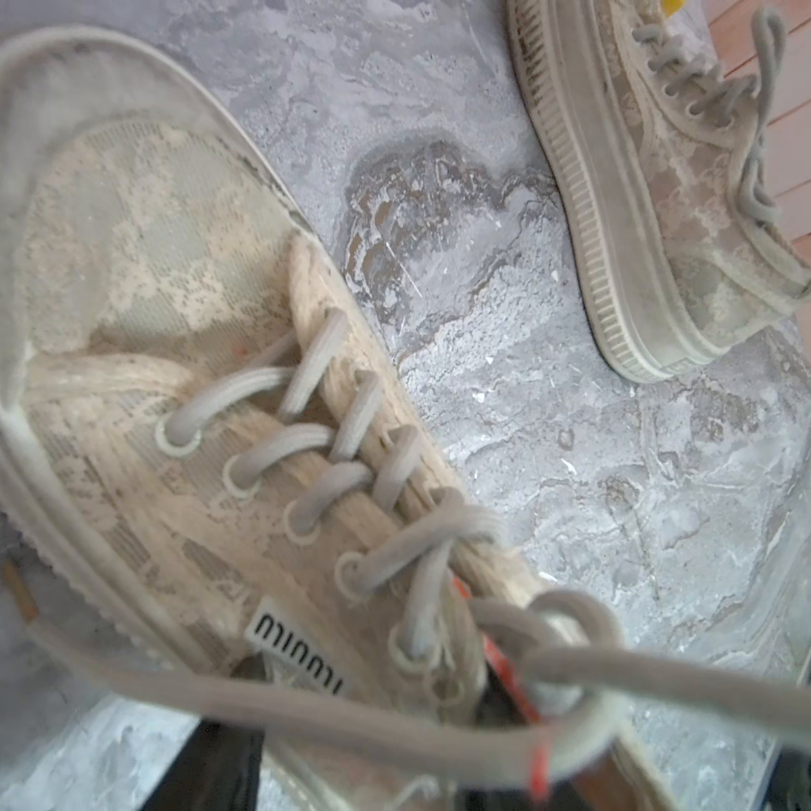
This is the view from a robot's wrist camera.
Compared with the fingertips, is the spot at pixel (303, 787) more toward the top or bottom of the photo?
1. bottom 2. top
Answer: 1.
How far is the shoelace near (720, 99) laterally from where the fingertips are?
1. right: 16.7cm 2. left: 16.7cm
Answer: 1.
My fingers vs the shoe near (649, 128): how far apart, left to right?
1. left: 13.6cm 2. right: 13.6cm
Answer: 2.
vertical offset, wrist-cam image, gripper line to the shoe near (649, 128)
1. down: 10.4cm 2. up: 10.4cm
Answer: 2.
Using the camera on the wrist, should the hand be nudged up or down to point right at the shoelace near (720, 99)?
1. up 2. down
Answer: 1.
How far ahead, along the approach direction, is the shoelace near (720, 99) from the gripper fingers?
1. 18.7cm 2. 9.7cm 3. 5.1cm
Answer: 1.
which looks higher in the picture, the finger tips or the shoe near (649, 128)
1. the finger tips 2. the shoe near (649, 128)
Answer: 2.
